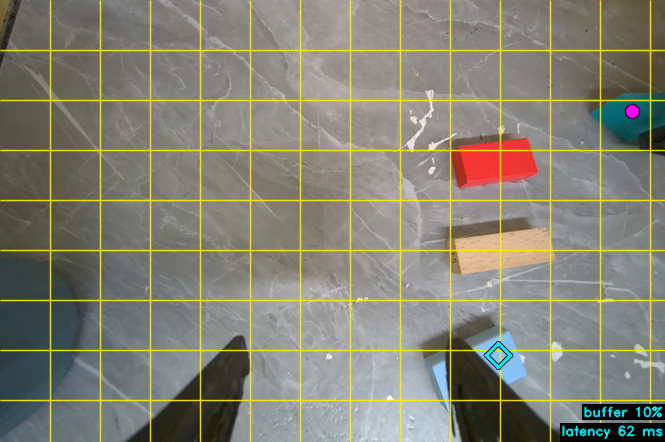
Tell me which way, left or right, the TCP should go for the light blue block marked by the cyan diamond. right
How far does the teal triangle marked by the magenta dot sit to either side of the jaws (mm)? right by 241 mm
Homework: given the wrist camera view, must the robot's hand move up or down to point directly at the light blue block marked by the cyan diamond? down
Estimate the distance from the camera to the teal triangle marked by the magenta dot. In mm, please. 210 mm
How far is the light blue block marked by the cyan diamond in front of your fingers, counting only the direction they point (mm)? 48 mm
